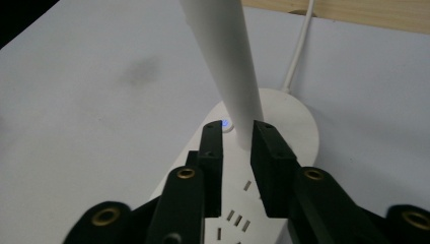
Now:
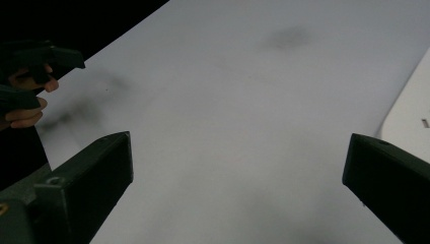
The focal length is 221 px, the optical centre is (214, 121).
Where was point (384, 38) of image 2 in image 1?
[210, 79]
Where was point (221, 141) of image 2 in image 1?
[60, 196]
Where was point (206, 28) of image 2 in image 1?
[80, 51]
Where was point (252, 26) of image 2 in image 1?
[118, 53]
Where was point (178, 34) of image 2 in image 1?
[56, 55]
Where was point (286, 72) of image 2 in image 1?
[128, 116]
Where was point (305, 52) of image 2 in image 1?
[149, 91]
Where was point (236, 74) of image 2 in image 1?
[90, 115]
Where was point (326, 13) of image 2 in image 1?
[178, 43]
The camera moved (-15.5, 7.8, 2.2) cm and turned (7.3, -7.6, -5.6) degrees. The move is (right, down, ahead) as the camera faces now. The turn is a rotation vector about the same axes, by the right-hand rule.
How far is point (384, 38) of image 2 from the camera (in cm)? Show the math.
In image 1: (210, 79)
Lens distortion: small
Corrected for the turn = (210, 79) rotated by (-7.3, 7.6, 5.6) degrees = (242, 109)
Disparity in x = 242 − 384 = -142 px
Pixels from centre = 242 − 214 = 28 px
Depth = (focal length × move right − pixels from centre × move ahead) ÷ disparity = (221 × (-15.5) − 28 × 2.2) ÷ (-142) = (-3425.5 − 61.6) ÷ (-142) = -3487.1 ÷ (-142) = 24.6 cm
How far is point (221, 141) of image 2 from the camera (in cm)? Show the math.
In image 1: (60, 196)
Lens distortion: small
Corrected for the turn = (60, 196) rotated by (-7.3, 7.6, 5.6) degrees = (87, 207)
Disparity in x = 87 − 221 = -134 px
Pixels from centre = 87 − 214 = -127 px
Depth = (focal length × move right − pixels from centre × move ahead) ÷ disparity = (221 × (-15.5) − (-127) × 2.2) ÷ (-134) = (-3425.5 − (-279.4)) ÷ (-134) = -3146.1 ÷ (-134) = 23.5 cm
